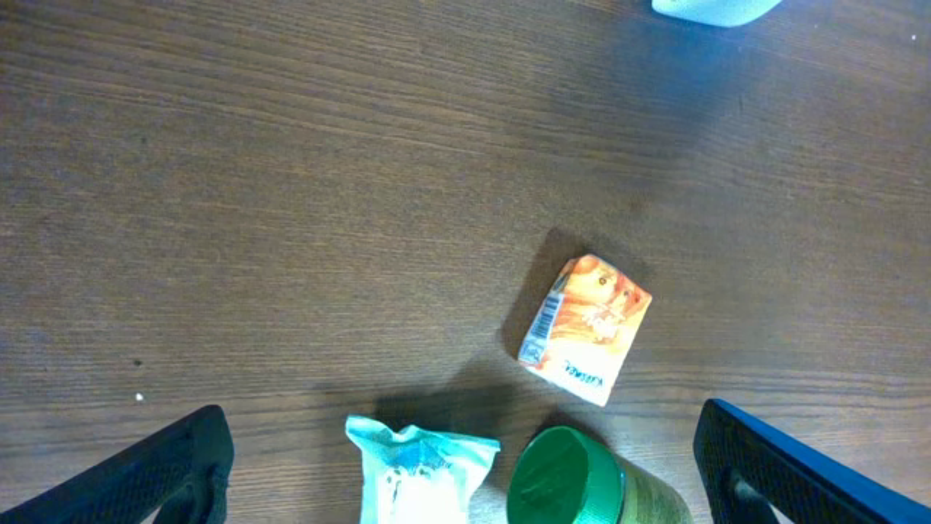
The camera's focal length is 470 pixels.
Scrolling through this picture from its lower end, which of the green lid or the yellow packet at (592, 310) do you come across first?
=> the green lid
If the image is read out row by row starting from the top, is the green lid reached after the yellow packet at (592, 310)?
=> yes
